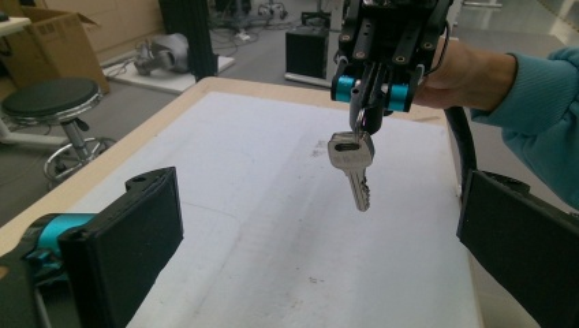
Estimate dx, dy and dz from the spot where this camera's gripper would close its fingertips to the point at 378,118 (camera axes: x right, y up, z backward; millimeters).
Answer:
(43, 34, -61)

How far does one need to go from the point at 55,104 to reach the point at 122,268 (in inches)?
50.39

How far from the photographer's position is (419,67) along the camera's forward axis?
0.597 ft

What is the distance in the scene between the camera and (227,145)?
513mm

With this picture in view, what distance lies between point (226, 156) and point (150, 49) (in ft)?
7.300

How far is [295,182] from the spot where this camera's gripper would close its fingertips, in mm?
328

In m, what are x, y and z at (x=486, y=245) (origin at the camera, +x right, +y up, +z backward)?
(0.056, -0.023, -0.083)

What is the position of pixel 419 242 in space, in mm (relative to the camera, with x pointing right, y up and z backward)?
(159, -96, -361)

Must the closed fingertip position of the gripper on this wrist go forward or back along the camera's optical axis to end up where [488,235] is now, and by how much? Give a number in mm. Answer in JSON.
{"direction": "back", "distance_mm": 31}

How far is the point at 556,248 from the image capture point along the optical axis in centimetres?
6.3

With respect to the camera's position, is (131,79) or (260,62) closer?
(131,79)

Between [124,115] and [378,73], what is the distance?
6.637 ft

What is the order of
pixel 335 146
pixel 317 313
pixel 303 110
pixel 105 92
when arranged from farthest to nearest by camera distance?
pixel 105 92
pixel 303 110
pixel 317 313
pixel 335 146

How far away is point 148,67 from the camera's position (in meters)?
2.257

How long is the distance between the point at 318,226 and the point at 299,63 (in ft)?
6.552

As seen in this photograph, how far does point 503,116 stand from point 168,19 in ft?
10.663

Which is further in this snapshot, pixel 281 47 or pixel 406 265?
pixel 281 47

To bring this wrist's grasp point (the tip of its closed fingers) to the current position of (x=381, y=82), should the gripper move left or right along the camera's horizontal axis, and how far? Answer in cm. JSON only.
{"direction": "right", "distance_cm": 4.7}

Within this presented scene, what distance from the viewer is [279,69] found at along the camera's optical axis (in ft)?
8.084

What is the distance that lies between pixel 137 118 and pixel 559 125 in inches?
78.79

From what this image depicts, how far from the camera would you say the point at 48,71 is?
1.787m

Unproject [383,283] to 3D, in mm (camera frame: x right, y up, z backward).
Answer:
(100, -129, -318)

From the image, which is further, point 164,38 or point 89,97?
point 164,38

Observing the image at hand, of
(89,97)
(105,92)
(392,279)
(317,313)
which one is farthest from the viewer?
(105,92)

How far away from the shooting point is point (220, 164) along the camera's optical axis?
0.473 m

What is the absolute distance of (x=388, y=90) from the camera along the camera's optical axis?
176 mm

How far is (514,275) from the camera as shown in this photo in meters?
0.074
